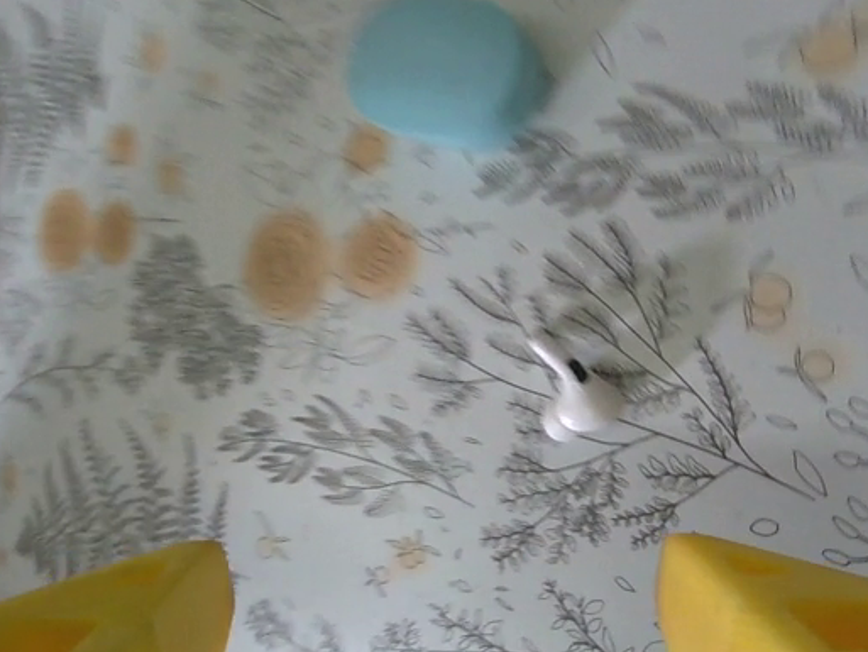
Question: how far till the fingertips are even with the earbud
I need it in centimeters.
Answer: around 7.6 cm

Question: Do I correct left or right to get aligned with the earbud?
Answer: right

